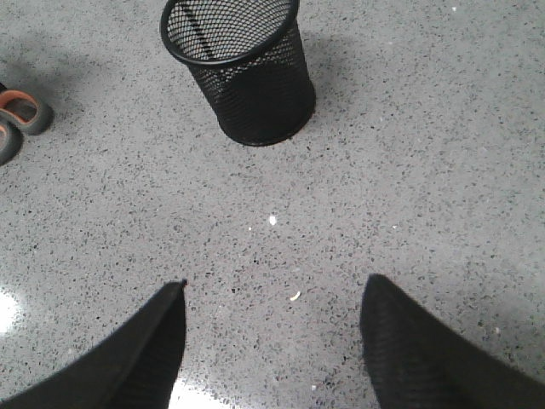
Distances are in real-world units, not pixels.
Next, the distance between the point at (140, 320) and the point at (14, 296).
28.1 centimeters.

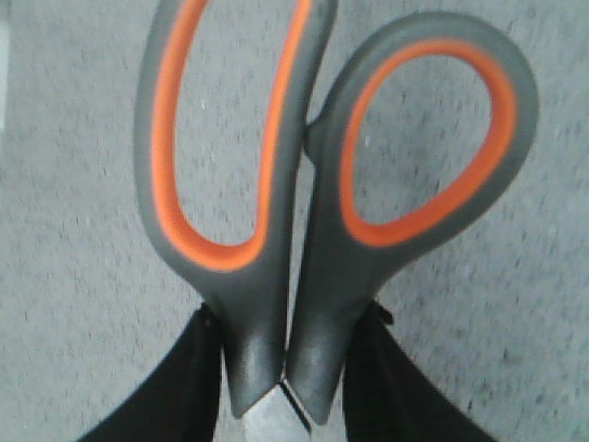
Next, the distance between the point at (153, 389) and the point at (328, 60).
26.9 centimeters.

